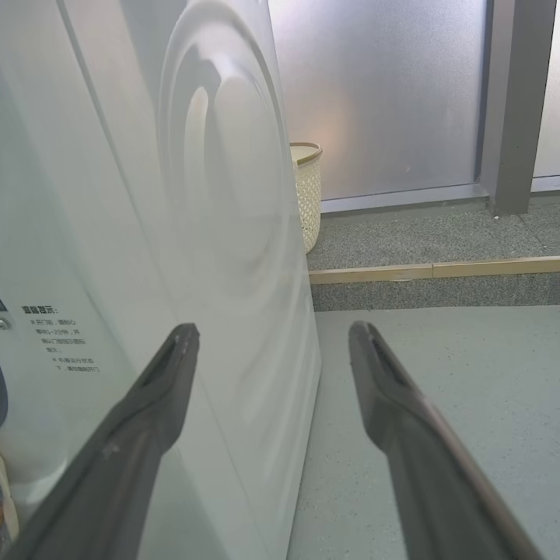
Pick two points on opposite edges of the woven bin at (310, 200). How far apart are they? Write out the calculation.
Actual size ≈ 26.8 cm
Opposite edges: (305, 142), (314, 245)
Apparent size = √((314 − 305)² + (245 − 142)²) = 103 px
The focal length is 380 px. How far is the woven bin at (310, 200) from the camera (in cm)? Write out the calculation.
Distance from the camera = focal length × actual size ÷ apparent size = 380 × 26.8 ÷ 103 = 98.9 cm
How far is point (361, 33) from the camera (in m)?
0.94
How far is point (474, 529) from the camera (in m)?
0.06
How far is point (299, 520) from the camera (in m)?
0.57
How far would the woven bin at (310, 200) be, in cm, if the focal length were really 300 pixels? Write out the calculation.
Distance from the camera = focal length × actual size ÷ apparent size = 300 × 26.8 ÷ 103 = 78.1 cm
